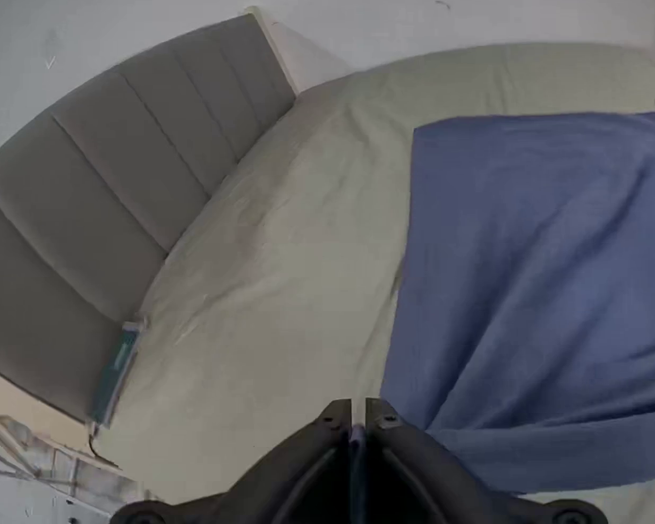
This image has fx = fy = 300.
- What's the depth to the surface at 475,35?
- approx. 28 in
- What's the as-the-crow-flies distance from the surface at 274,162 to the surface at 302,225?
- approx. 10 in
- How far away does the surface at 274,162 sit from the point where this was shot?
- approx. 22 in
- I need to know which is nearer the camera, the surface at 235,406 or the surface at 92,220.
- the surface at 235,406
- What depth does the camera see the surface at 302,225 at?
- approx. 15 in
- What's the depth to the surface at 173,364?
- approx. 12 in
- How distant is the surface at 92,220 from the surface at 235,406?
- approx. 15 in
